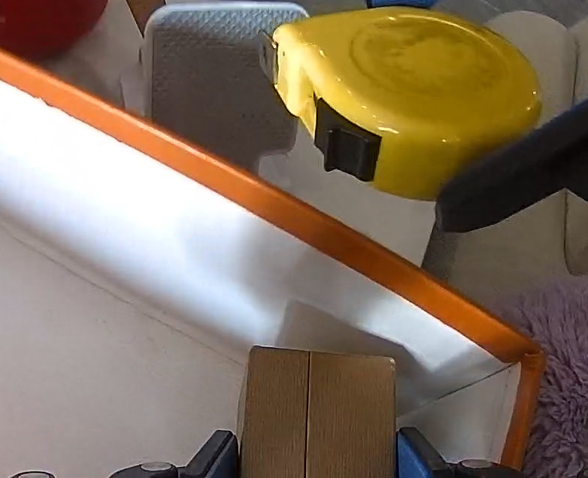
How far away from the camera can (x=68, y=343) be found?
17.9cm

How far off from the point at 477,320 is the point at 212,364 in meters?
0.094

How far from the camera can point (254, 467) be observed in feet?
0.418

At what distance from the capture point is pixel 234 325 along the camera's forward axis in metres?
0.191

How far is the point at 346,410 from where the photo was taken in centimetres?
13.6

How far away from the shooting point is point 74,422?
0.550 ft

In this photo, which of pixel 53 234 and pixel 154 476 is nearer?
pixel 154 476

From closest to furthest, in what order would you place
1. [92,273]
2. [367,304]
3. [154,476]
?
[154,476]
[367,304]
[92,273]

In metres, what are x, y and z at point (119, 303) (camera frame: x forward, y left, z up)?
(0.191, 0.062, -0.022)

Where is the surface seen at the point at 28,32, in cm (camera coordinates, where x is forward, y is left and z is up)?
(22.7, 12.2, 9.8)

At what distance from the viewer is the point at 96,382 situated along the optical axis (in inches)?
6.93

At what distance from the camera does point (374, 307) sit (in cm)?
15.2

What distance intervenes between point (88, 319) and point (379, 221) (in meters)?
0.130

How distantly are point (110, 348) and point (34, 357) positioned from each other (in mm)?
27

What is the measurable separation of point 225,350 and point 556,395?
0.386 ft

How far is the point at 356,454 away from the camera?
0.426 feet

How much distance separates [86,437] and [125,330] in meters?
0.040

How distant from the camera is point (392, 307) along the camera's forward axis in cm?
14.8

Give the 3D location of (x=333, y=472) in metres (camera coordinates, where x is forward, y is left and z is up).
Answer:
(0.127, -0.009, -0.056)

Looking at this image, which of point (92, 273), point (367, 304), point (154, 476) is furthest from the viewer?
point (92, 273)

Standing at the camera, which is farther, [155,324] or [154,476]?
[155,324]

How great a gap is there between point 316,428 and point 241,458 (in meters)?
0.020

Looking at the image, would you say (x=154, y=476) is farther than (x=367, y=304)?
No
